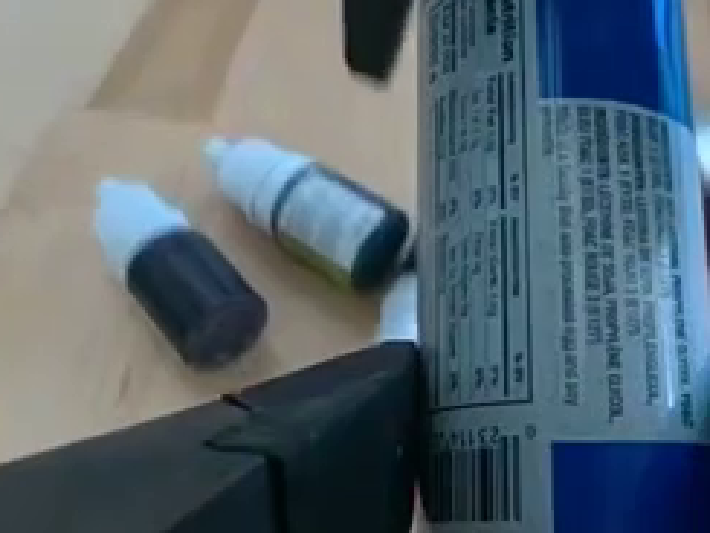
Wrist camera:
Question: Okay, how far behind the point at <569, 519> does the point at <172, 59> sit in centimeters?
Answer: 15.8 cm

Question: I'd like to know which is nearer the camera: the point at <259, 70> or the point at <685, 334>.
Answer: the point at <685, 334>

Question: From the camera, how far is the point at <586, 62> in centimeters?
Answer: 10.2 cm

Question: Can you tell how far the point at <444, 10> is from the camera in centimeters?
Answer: 11.3 cm

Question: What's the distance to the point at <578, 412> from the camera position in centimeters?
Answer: 9.1 cm

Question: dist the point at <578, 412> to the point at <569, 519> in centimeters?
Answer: 1.0 cm

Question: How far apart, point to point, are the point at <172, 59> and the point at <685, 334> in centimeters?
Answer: 18.1 cm

